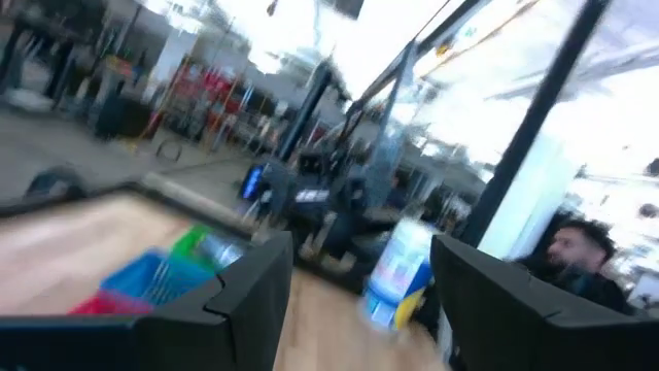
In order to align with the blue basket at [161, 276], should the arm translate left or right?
Left
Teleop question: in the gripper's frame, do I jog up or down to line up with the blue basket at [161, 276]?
Down
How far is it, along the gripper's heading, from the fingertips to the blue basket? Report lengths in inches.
10.1 inches
